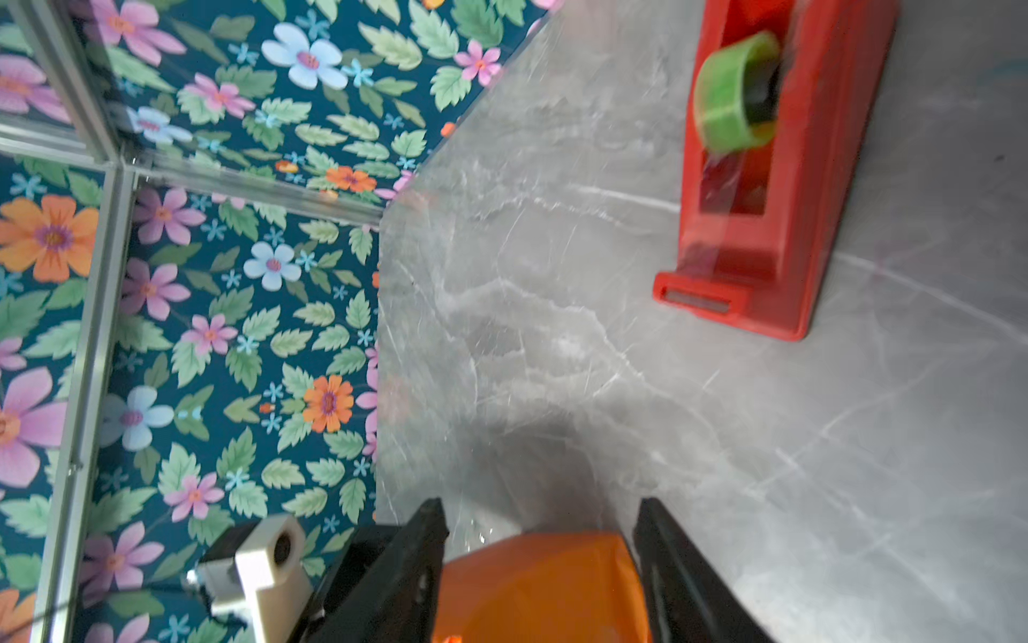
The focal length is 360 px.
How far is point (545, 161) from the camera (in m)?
0.351
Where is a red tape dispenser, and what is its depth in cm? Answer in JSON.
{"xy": [787, 76], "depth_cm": 13.6}
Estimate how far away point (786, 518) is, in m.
0.185
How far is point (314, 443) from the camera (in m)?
0.697
